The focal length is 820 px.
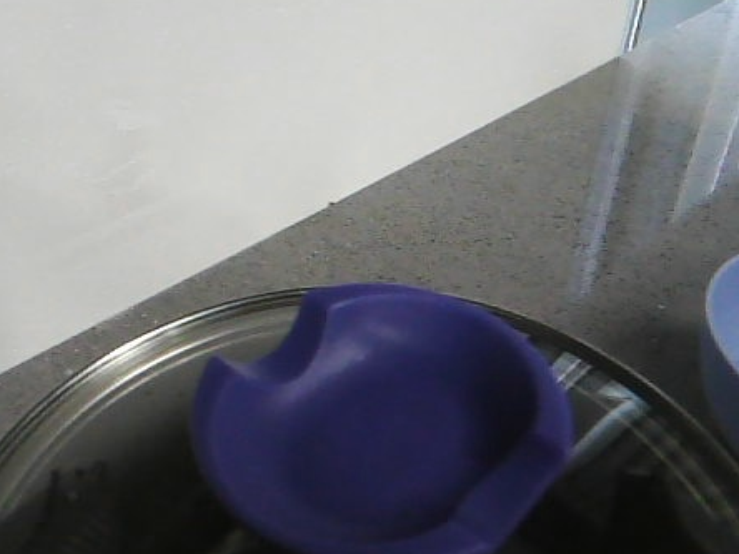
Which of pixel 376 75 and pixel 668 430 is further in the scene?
pixel 376 75

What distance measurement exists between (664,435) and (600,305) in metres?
0.28

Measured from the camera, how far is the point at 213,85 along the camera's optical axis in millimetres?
410

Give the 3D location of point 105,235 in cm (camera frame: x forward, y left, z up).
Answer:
(40.6, 13.0, 2.0)

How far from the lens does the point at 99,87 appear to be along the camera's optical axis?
1.198ft

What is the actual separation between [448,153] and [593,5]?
0.19 meters

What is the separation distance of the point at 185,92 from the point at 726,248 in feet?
1.08

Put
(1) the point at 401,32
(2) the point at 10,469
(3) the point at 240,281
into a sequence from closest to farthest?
1. (2) the point at 10,469
2. (3) the point at 240,281
3. (1) the point at 401,32

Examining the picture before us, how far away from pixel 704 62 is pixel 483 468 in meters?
0.67

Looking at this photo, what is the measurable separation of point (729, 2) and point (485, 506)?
84.0 centimetres

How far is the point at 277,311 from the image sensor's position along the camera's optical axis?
0.22 m

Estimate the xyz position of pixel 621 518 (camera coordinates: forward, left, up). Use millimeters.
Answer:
(106, -33, -31)

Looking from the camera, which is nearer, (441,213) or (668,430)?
(668,430)

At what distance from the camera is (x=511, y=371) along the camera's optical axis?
0.15 meters

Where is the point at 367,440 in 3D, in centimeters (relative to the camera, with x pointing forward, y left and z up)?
(14.5, 0.0, -2.9)

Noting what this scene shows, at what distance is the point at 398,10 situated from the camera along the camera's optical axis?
48.5 centimetres

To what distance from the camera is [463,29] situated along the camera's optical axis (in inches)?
21.34

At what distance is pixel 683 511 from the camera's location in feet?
0.32

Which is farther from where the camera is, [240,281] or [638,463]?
[240,281]

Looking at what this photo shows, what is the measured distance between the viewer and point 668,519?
3.74 inches

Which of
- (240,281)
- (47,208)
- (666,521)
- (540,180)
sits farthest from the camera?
(540,180)

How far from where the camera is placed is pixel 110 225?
405mm

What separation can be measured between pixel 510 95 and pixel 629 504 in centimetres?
55.2
